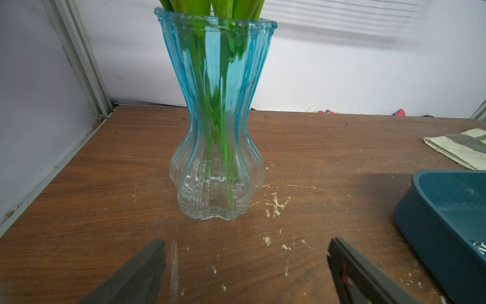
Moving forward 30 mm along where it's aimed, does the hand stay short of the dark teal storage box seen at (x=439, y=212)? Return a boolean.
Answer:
True
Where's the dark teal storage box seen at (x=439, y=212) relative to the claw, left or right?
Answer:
right
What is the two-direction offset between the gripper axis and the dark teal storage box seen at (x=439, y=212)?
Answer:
Right: 206 mm / down: 49 mm
